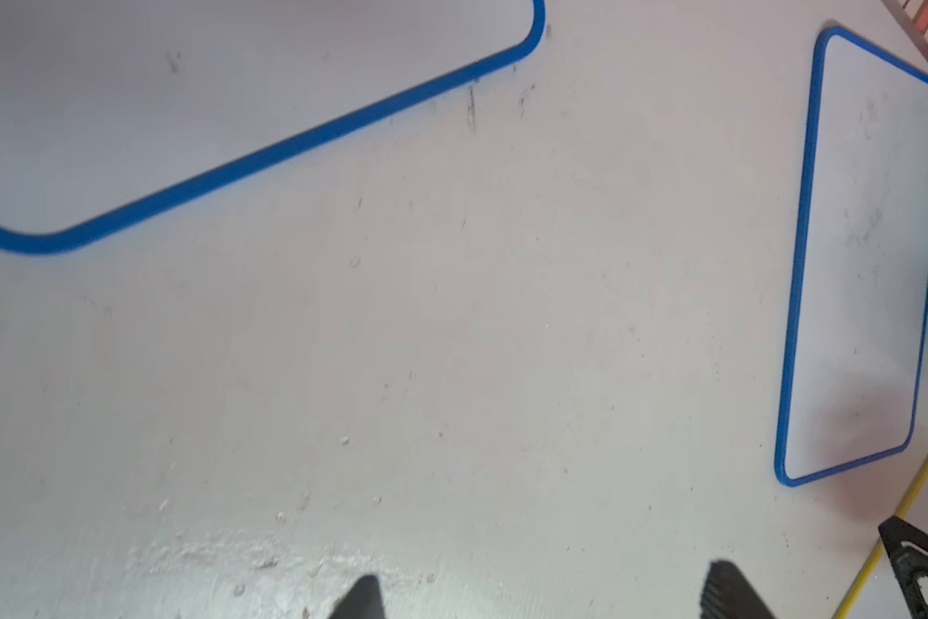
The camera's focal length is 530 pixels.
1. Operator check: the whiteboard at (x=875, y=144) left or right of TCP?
right
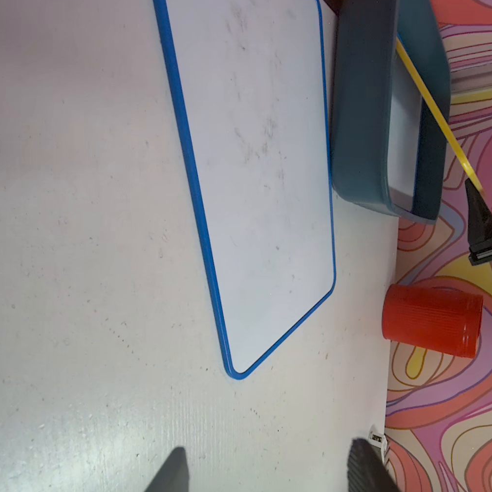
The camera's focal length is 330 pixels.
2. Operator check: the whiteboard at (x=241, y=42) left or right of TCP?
left
